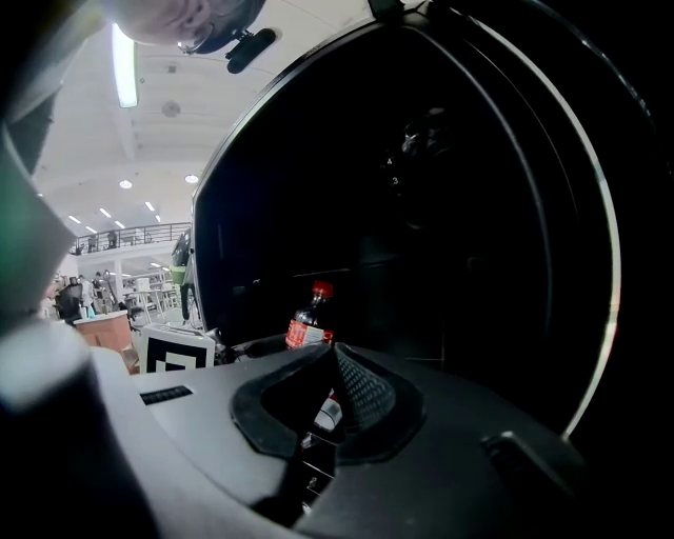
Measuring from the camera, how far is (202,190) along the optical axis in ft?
0.699

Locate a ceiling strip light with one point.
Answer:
[124,66]
